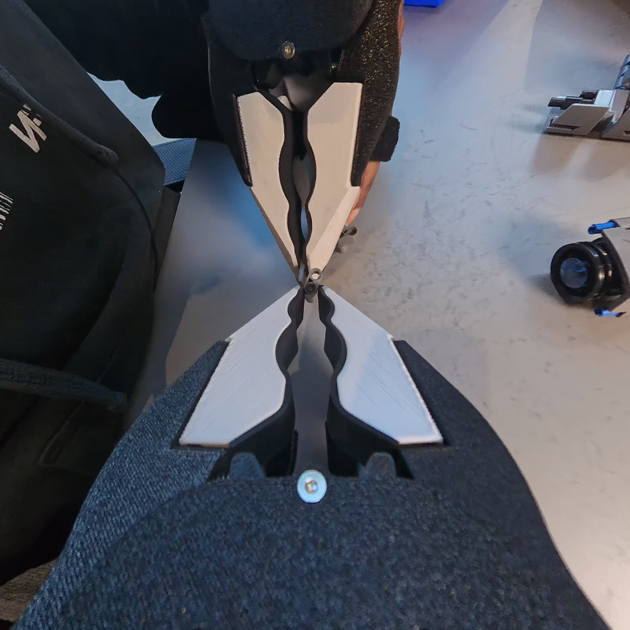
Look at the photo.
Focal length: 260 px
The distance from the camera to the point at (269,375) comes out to 8.1 cm.
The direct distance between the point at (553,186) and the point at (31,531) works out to 36.5 cm.
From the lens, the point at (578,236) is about 15.7 cm away.
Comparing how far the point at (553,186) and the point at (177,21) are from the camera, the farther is the point at (177,21).
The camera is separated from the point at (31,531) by 14.0 cm.
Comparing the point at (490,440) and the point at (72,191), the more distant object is the point at (72,191).
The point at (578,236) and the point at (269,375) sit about 19.8 cm from each other.
